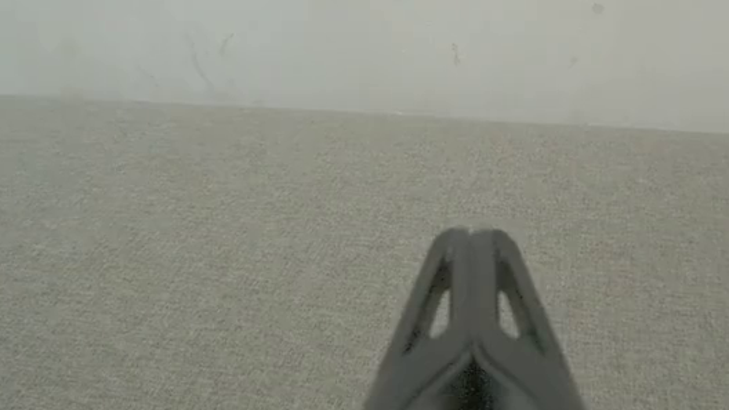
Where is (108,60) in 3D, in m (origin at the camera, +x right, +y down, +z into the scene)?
(-0.262, -0.150, 0.746)

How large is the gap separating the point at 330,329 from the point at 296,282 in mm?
37

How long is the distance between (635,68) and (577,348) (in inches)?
14.49

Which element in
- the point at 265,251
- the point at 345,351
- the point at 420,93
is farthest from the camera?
the point at 420,93

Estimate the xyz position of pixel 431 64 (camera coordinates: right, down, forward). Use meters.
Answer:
(0.061, -0.130, 0.626)

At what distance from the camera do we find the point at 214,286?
337 mm

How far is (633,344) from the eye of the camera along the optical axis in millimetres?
273

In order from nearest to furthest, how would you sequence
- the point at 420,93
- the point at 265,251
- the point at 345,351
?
the point at 345,351 → the point at 265,251 → the point at 420,93

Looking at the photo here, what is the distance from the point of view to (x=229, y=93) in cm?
71.7

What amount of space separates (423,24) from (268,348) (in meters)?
0.388

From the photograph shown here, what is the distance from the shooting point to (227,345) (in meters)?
0.305

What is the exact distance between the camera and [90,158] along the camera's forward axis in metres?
0.473

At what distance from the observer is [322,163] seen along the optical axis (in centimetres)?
43.3

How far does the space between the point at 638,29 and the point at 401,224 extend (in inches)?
12.48

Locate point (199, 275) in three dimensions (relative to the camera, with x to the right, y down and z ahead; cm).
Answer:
(-7.7, 3.3, 34.5)

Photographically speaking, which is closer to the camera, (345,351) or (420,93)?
(345,351)

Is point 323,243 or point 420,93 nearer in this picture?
point 323,243

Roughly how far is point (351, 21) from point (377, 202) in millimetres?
295

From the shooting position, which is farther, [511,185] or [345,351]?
[511,185]

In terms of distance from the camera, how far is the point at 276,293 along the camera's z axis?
32.7 centimetres

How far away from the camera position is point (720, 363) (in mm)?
260

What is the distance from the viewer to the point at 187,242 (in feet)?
1.219

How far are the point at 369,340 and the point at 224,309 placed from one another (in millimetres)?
70
